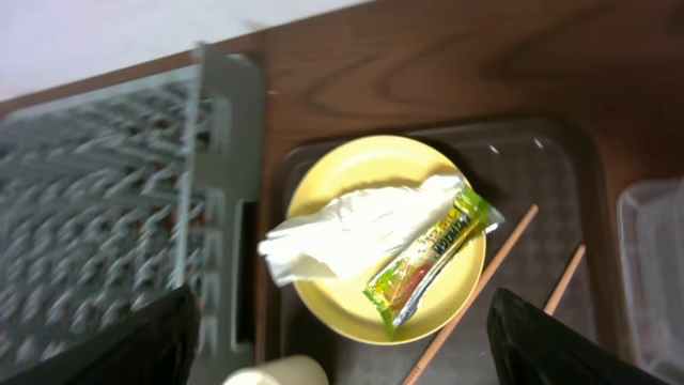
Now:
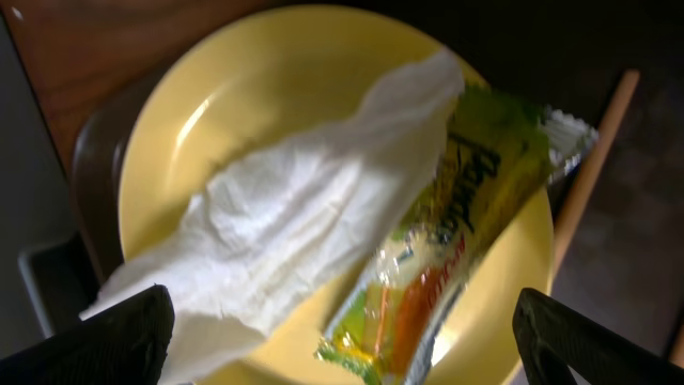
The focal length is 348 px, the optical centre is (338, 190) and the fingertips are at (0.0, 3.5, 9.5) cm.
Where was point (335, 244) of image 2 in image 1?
[391, 240]
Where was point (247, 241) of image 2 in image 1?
[353, 225]
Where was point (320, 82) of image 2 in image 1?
[407, 168]
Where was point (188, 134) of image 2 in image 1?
[337, 172]
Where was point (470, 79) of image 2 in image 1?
[465, 187]
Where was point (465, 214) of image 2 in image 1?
[452, 241]
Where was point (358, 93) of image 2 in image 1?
[422, 178]
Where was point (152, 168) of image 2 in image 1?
[314, 182]
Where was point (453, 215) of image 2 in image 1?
[446, 240]
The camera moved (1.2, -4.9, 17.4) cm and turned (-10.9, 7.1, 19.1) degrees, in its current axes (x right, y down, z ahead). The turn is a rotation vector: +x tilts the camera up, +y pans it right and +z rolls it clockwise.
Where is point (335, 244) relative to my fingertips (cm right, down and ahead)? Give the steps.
Match in image 1: (391, 240)
Lens distortion: small
With the camera's turn undone = (391, 240) rotated by (10.9, -7.1, -19.1) degrees = (350, 162)
Disparity in y = 162 - 244 = -82 px
Pixels from centre = 162 - 190 = -28 px
Depth = (focal length · move down - pixels from centre · move ahead) / disparity = (348 · (-4.9) - (-28) · 17.4) / (-82) = (-1705.2 - (-487.2)) / (-82) = -1218 / (-82) = 14.9 cm
Right of the camera = (x - centre x) · depth / focal length = (335 - 338) · 14.9 / 348 = -0.1 cm
Down from the camera = (y - centre y) · depth / focal length = (244 - 190) · 14.9 / 348 = 2.3 cm
Offset = (right, down, depth) - fingertips = (-0.1, 2.3, 14.9) - (0.0, 3.5, 9.5) = (-0.1, -1.2, 5.4) cm
Is that point where the fingertips would close? no
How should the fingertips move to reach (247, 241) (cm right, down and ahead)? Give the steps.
Match in image 1: (353, 225)
Lens distortion: small
With the camera's turn undone = (353, 225) rotated by (10.9, -7.1, -19.1) degrees = (310, 160)
Disparity in y = 160 - 241 = -81 px
Pixels from centre = 160 - 190 = -30 px
Depth = (focal length · move down - pixels from centre · move ahead) / disparity = (348 · (-4.9) - (-30) · 17.4) / (-81) = (-1705.2 - (-522)) / (-81) = -1183.2 / (-81) = 14.6 cm
Right of the camera = (x - centre x) · depth / focal length = (247 - 338) · 14.6 / 348 = -3.8 cm
Down from the camera = (y - centre y) · depth / focal length = (241 - 190) · 14.6 / 348 = 2.1 cm
Offset = (right, down, depth) - fingertips = (-3.8, 2.1, 14.6) - (0.0, 3.5, 9.5) = (-3.8, -1.4, 5.1) cm
Is that point where the fingertips would close? no
